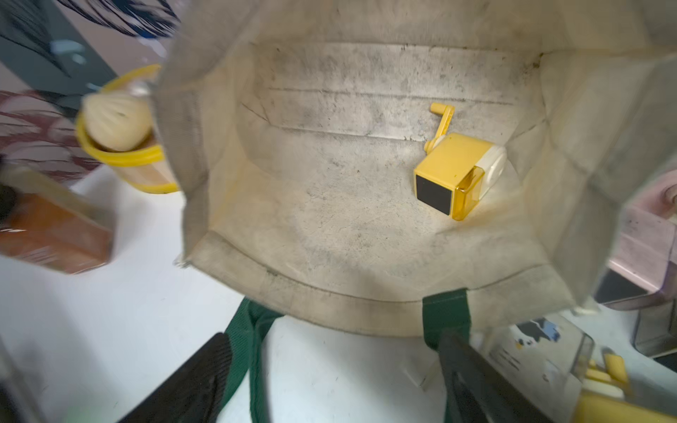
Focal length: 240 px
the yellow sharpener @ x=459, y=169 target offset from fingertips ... right by 4.8 in, up by 0.6 in, forward by 6.6 in
